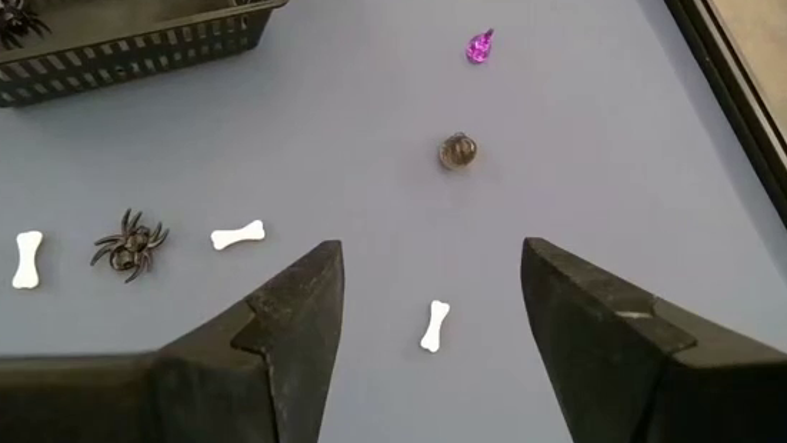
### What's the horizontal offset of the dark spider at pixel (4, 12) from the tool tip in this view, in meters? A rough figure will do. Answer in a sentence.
Relative to the jaws, the side-to-side position of the dark spider at pixel (4, 12) is 0.20 m to the left.

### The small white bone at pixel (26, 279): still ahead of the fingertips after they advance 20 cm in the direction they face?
no

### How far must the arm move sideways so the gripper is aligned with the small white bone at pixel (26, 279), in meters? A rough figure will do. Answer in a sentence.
The sideways correction needed to align the end effector with the small white bone at pixel (26, 279) is 0.17 m to the left.

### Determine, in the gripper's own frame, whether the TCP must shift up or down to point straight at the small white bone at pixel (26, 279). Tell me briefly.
Move down.

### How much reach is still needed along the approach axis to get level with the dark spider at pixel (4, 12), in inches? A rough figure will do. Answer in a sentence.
In the pointing direction, the distance still to close between the jaws and the dark spider at pixel (4, 12) is 6 in.

